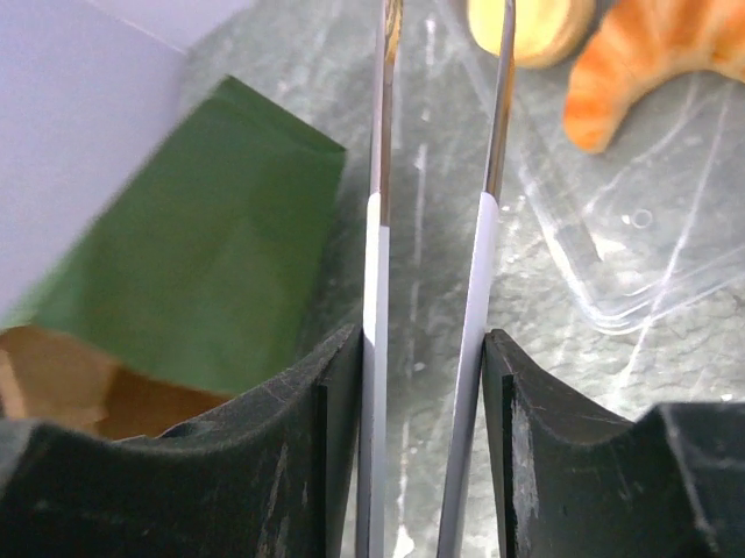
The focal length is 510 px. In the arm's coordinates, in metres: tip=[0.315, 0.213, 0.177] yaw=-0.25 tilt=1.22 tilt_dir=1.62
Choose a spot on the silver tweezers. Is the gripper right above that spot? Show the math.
Silver tweezers: pixel (371, 476)
Where the gripper would land: (629, 367)
Error right in the image ≈ 0.003 m
Error up in the image ≈ -0.035 m
Image right, in the arm's axes = (cos(yaw), sin(yaw)) = (cos(-0.25), sin(-0.25)) = (0.969, -0.247)
Image up, in the arm's axes = (-sin(yaw), cos(yaw)) = (0.247, 0.969)
Move = error right * image right + error up * image up = 0.003 * (0.969, -0.247) + (-0.035) * (0.247, 0.969) = (-0.006, -0.035) m
Goal = tip + move = (0.315, 0.213) + (-0.006, -0.035) = (0.309, 0.178) m
Length of the move = sqrt((-0.006)^2 + (-0.035)^2) = 0.036 m
Lined up (within 0.02 m)? 0.036 >= 0.02, so no
